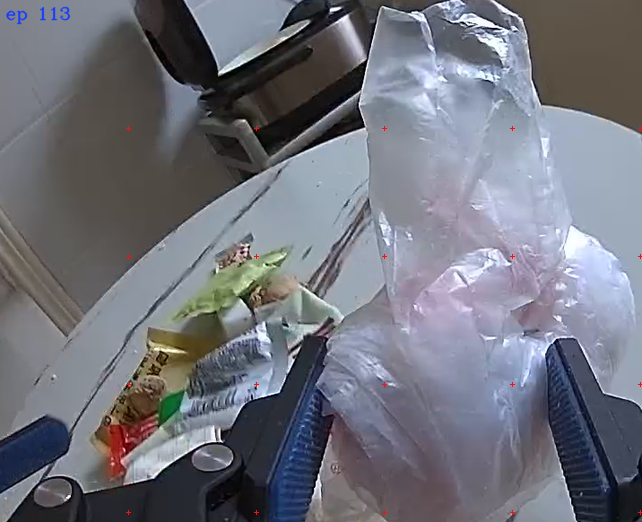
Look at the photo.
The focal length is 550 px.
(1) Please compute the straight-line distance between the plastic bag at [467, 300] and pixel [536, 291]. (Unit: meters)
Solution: 0.018 meters.
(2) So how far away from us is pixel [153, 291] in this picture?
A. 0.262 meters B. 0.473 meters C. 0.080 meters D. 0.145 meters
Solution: B
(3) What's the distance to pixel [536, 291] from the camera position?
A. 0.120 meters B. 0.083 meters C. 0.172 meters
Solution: A
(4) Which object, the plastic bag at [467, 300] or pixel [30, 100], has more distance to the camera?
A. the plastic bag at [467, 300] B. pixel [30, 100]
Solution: B
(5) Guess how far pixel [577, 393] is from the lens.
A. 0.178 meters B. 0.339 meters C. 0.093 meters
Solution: C
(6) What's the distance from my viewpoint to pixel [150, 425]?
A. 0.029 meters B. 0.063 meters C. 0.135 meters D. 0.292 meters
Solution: D
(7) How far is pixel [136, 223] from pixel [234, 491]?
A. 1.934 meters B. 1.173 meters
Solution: B
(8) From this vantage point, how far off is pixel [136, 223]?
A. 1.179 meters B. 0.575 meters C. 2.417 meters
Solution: A
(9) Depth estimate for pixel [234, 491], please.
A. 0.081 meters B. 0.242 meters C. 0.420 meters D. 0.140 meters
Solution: A
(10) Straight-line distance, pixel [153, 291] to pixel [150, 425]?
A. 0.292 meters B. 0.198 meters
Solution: B
